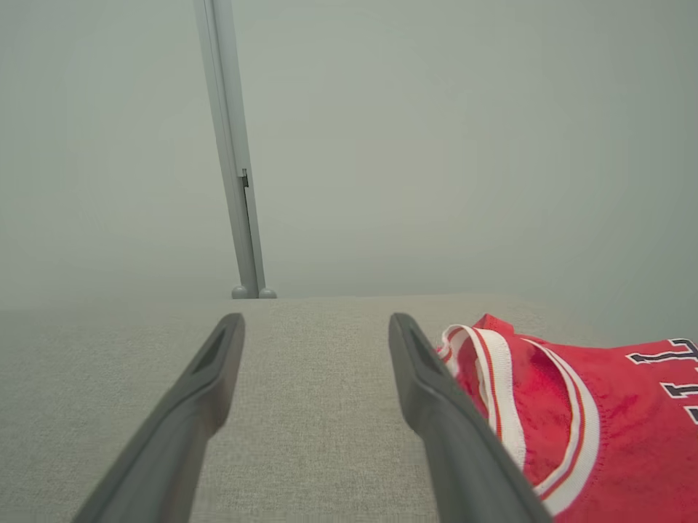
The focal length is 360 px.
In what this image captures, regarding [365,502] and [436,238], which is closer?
[365,502]

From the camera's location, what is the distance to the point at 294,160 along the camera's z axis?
2.299 ft

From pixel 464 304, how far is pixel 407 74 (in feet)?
1.376

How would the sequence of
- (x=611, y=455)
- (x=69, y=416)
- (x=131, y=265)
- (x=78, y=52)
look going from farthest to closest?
(x=131, y=265), (x=78, y=52), (x=69, y=416), (x=611, y=455)

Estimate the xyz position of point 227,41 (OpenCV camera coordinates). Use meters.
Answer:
(-0.214, -0.387, 0.630)

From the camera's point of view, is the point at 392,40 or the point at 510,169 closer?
the point at 392,40

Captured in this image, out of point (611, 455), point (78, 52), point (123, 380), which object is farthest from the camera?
point (78, 52)

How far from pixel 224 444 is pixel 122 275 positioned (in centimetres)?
70.0

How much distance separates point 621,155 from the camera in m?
0.712

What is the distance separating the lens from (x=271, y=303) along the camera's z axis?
471mm

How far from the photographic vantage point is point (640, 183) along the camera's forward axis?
73.1 cm

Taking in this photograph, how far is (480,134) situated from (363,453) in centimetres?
61.6

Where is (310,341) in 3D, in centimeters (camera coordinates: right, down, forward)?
(-4.4, 8.8, 38.7)

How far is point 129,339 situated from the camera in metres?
0.382

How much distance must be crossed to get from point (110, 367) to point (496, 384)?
1.148ft

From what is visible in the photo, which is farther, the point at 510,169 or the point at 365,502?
the point at 510,169

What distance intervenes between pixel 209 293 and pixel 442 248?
1.735ft

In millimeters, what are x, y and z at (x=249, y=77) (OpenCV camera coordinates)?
(-182, -331, 648)

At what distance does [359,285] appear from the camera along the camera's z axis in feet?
2.631

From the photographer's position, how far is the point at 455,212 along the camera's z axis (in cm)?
74.5

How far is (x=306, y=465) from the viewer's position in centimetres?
24.2

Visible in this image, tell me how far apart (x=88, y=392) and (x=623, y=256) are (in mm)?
945

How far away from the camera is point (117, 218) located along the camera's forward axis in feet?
2.424
